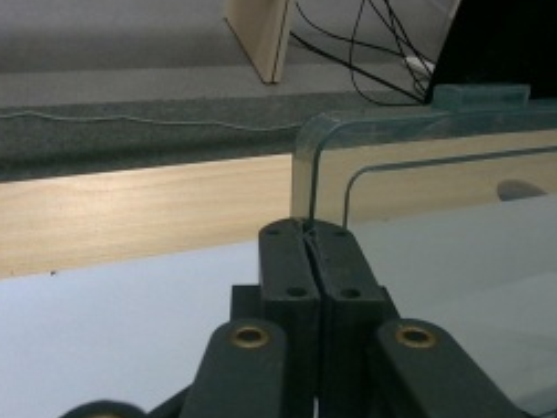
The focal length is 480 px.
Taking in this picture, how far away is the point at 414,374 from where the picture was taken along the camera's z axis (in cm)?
6.2

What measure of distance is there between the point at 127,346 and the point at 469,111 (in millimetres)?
177

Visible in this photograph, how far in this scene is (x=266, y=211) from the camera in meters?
0.335

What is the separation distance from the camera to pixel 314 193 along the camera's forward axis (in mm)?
128

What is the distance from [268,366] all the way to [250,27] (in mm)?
1889

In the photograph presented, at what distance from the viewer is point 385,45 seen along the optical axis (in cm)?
215.6

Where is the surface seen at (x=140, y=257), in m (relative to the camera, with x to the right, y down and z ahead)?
(-0.084, 0.029, 0.287)

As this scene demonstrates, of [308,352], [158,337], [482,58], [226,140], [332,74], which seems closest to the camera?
[308,352]

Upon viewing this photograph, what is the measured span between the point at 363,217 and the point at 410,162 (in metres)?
0.021

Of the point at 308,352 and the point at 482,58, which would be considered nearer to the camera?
the point at 308,352

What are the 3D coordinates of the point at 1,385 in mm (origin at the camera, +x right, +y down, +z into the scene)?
(-119, 76, 198)

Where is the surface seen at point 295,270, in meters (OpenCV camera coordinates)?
(0.003, 0.011, 0.089)

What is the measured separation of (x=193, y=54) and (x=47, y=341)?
68.44 inches

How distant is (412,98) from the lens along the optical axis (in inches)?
72.78

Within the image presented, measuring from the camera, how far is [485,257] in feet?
0.594

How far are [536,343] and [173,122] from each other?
139.0 centimetres

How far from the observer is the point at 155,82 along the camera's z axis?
163.0 cm

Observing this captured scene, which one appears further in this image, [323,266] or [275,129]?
[275,129]

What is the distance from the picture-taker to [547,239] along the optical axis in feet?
0.620

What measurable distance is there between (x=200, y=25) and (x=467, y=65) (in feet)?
3.773

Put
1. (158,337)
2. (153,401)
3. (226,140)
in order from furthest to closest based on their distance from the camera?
1. (226,140)
2. (158,337)
3. (153,401)

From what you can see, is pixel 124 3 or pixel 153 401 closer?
pixel 153 401

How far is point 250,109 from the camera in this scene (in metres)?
1.612
